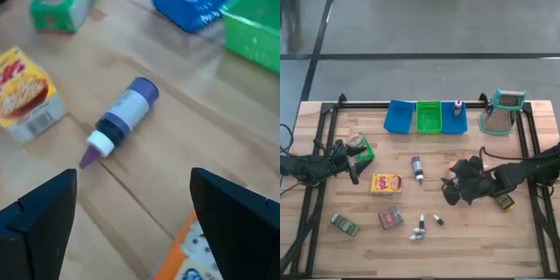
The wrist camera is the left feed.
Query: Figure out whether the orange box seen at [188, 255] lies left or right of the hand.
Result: Right, I think.
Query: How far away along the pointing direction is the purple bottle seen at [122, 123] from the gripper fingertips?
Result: Looks like 6.0 inches.
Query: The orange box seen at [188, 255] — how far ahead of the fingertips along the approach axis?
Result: Roughly 1.7 inches.
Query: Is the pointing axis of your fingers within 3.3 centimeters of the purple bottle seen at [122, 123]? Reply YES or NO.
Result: YES
